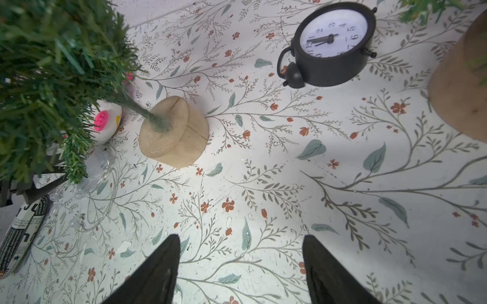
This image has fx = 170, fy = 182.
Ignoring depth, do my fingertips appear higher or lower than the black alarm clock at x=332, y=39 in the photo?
In the photo, the fingertips appear lower than the black alarm clock at x=332, y=39.

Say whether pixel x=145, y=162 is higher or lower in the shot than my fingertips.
In the shot, pixel x=145, y=162 appears higher than the fingertips.

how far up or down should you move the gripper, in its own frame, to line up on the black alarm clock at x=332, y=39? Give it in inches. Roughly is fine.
It's 4 in up.

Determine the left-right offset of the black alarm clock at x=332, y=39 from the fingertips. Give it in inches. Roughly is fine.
Probably 4 in to the right.

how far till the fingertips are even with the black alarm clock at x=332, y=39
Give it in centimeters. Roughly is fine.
About 18 cm.

